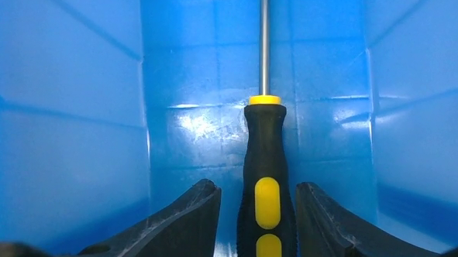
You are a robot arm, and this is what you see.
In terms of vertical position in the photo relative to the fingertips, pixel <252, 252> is further down.
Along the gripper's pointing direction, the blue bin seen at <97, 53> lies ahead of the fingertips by 3.3 centimeters.
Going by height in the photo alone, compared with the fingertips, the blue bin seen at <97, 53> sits higher.
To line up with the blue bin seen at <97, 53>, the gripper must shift left.
